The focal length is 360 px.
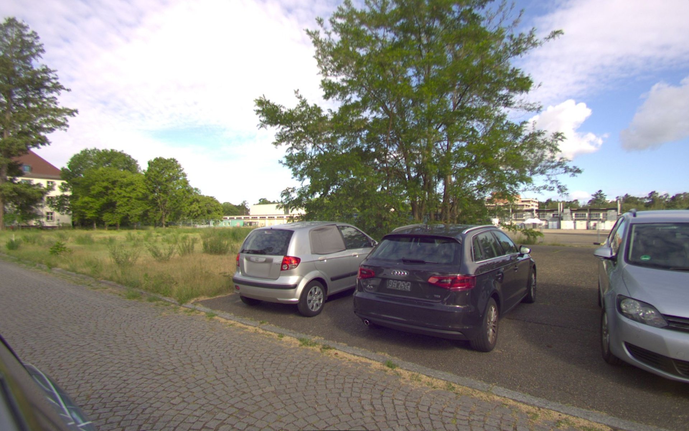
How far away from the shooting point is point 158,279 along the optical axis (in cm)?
878

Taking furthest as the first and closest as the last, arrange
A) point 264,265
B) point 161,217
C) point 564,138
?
point 161,217, point 564,138, point 264,265

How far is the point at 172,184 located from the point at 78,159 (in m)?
37.9

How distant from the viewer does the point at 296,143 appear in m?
12.0

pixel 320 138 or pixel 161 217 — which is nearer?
pixel 320 138

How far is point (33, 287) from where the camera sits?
8.80 meters

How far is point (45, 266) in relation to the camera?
13125 millimetres

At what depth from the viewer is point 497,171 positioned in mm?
11425

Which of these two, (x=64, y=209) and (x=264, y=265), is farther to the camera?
(x=64, y=209)

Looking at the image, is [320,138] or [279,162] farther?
[279,162]

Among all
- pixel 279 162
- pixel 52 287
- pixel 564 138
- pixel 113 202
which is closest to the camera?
pixel 52 287

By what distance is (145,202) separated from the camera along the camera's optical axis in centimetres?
5545

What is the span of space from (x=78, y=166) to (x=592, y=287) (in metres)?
92.9

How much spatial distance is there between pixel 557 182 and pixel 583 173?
0.90 meters

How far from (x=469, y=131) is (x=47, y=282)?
12.1 m

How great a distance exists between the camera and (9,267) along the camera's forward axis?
13.5 m

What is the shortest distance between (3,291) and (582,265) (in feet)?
48.6

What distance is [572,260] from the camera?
11.7 m

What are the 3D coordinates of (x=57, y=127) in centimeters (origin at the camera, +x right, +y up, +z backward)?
(-3904, 1163, -4956)

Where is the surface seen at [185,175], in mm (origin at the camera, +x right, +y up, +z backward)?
(-24825, 6163, -57863)

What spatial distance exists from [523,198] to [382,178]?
4.75 metres

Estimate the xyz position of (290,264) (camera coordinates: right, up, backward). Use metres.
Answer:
(-0.76, -0.76, -5.61)

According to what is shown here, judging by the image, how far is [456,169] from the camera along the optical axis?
993cm
